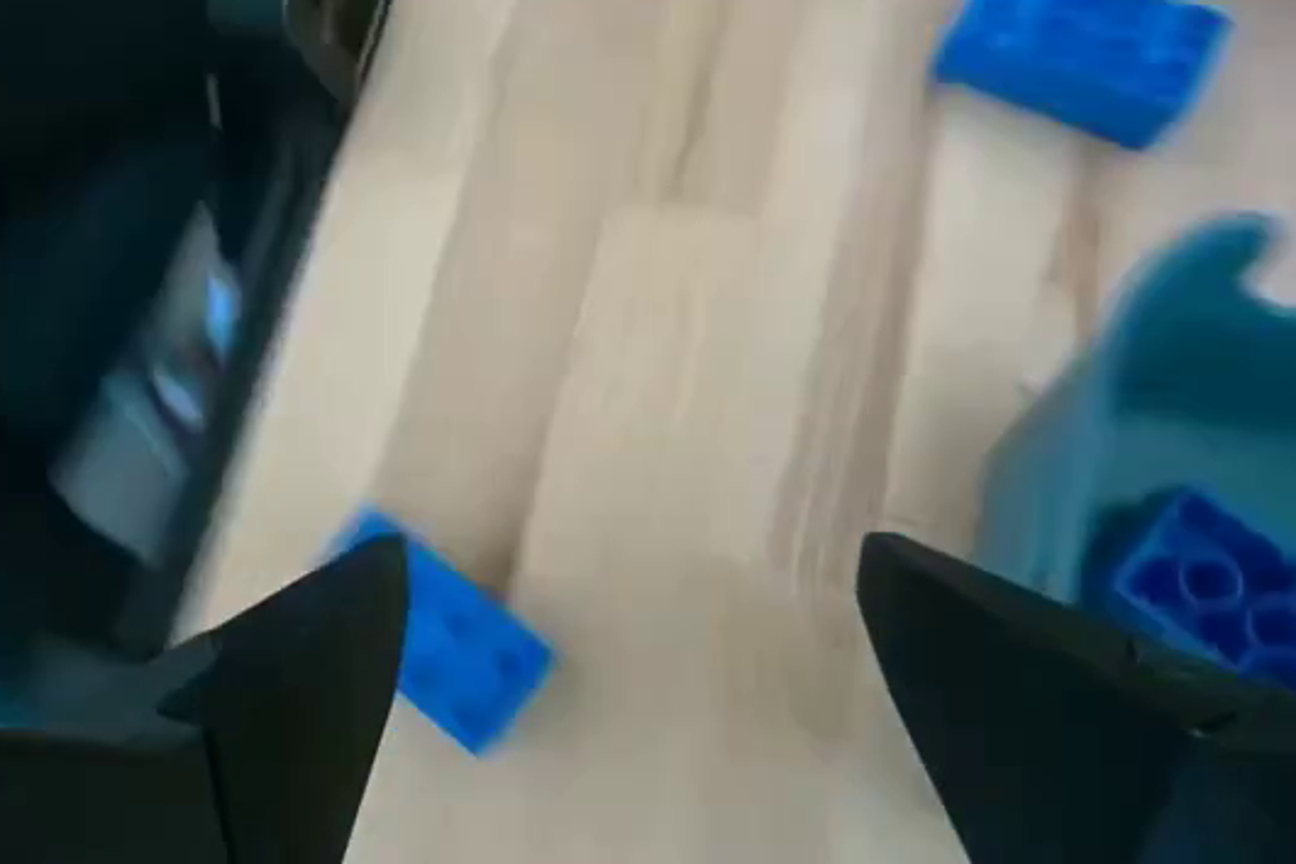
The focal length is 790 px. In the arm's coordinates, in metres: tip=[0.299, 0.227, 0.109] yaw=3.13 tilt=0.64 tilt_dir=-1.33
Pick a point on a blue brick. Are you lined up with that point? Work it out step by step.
Blue brick: at (1214, 591)
Where the gripper would land if it went straight down: (670, 593)
Gap right in the picture ≈ 0.121 m
Gap up in the picture ≈ -0.002 m
Picture right, in the arm's axes = (cos(yaw), sin(yaw)) = (cos(3.13), sin(3.13)) = (-1.000, 0.012)
Picture up, in the arm's axes = (-sin(yaw), cos(yaw)) = (-0.012, -1.000)
Move = gap right × picture right + gap up × picture up = 0.121 × (-1.000, 0.012) + (-0.002) × (-0.012, -1.000) = (-0.121, 0.003) m
New position = tip + move = (0.299, 0.227) + (-0.121, 0.003) = (0.178, 0.230) m
Distance to move = √((-0.121)² + 0.003²) = 0.121 m
Lined up (within 0.02 m)? 0.121 ≥ 0.02, so no
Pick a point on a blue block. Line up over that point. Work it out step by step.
Blue block: at (1094, 54)
Where the gripper would land if it went straight down: (670, 593)
Gap right in the picture ≈ 0.119 m
Gap up in the picture ≈ 0.140 m
Picture right, in the arm's axes = (cos(yaw), sin(yaw)) = (cos(3.13), sin(3.13)) = (-1.000, 0.012)
Picture up, in the arm's axes = (-sin(yaw), cos(yaw)) = (-0.012, -1.000)
Move = gap right × picture right + gap up × picture up = 0.119 × (-1.000, 0.012) + 0.140 × (-0.012, -1.000) = (-0.121, -0.139) m
New position = tip + move = (0.299, 0.227) + (-0.121, -0.139) = (0.178, 0.088) m
Distance to move = √((-0.121)² + (-0.139)²) = 0.184 m
Lined up before the move (within 0.02 m)? 0.184 ≥ 0.02, so no
